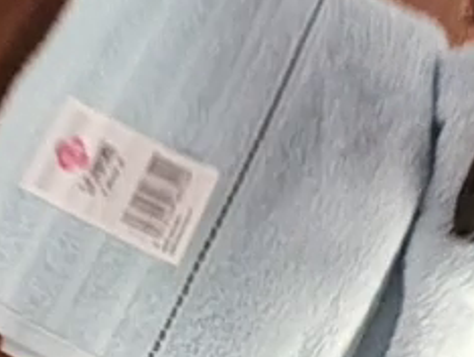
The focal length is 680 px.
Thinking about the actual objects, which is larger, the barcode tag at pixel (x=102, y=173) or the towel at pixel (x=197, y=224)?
the towel

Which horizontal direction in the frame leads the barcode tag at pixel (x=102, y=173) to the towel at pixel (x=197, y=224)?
right

